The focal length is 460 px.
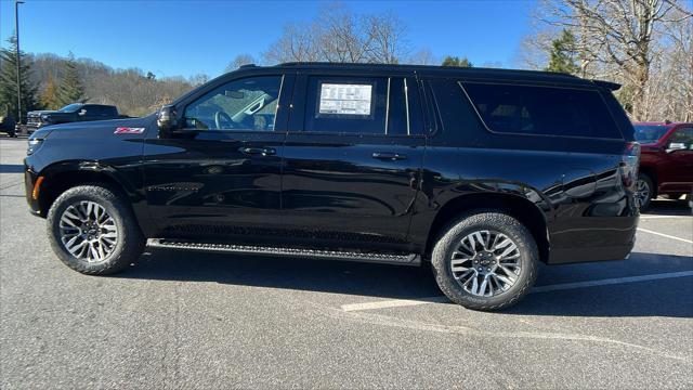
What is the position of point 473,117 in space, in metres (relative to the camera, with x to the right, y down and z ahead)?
(1.08, -0.66, 3.88)

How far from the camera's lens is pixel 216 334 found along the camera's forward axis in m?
3.32

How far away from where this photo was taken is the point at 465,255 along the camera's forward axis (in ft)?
13.0

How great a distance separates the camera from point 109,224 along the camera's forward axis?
4.30m

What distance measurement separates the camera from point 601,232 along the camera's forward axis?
3.83 metres

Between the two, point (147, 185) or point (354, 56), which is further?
point (354, 56)

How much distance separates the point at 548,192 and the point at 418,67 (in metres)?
1.54

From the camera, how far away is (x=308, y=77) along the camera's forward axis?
407 centimetres

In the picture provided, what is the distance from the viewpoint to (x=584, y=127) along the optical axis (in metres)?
3.87

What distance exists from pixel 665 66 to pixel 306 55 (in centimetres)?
2064

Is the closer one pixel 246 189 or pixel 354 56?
pixel 246 189

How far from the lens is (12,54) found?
45.3 metres

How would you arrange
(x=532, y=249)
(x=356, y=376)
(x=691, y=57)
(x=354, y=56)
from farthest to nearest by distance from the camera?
1. (x=354, y=56)
2. (x=691, y=57)
3. (x=532, y=249)
4. (x=356, y=376)

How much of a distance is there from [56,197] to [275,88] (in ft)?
8.10

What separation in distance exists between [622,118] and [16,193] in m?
9.55

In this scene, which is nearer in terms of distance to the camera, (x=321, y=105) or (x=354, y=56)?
(x=321, y=105)

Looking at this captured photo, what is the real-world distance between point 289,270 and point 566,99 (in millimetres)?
3079

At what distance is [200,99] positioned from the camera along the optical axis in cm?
414

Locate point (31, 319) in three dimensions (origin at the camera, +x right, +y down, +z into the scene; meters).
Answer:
(-2.37, 0.94, 3.44)

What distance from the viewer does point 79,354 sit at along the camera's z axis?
9.76 ft

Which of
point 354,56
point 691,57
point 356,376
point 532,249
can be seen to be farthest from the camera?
point 354,56

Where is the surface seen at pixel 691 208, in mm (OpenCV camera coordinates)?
(6401, 251, 8469)

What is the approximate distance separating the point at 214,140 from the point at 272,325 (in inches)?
66.4
